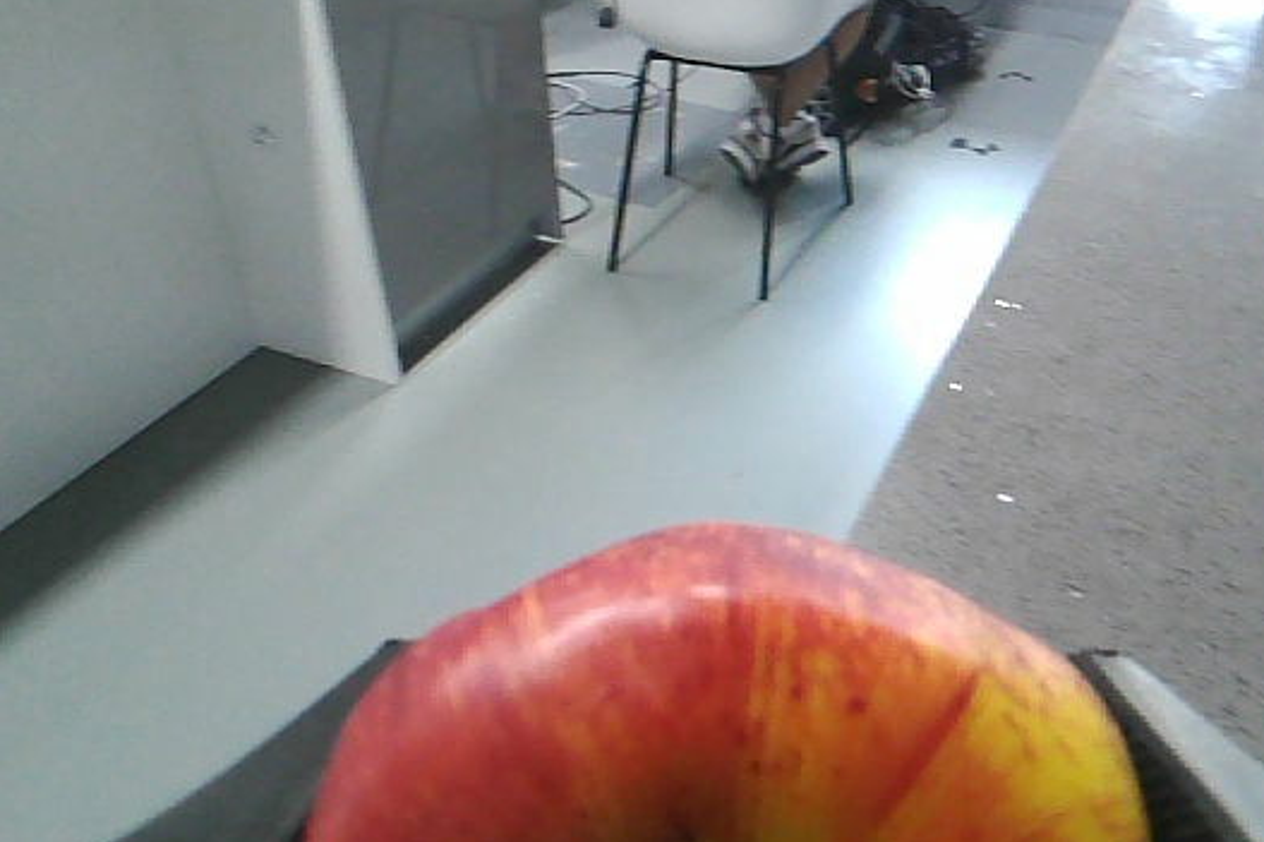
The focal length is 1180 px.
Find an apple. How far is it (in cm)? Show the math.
Pixel: (718, 788)
Edge pixels: (322, 785), (1138, 785)
Size in the image = 1138 − 322 = 816 px
Actual size ≈ 6.2 cm
Depth = focal length × actual size ÷ size in the image = 1180 × 6.2 ÷ 816 = 9.0 cm
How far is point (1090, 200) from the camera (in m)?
1.03
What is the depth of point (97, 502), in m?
1.97
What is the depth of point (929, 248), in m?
2.73
